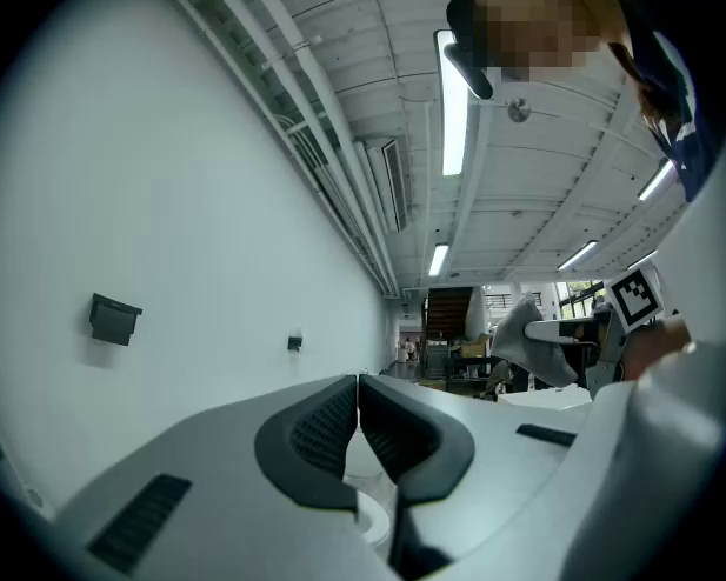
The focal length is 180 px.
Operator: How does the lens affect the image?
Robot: The wide fisheye lens bends the scene and leaves dark corners.
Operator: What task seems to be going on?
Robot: Someone seems to be handling or setting up a gripper with its jaws closed, though the exact task isn't clear.
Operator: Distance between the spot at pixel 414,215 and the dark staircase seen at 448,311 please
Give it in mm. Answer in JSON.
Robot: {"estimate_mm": 2890}
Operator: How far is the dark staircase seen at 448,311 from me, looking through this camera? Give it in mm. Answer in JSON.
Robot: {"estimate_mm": 4440}
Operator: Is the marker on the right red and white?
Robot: No, the square marker on the right is black and white.
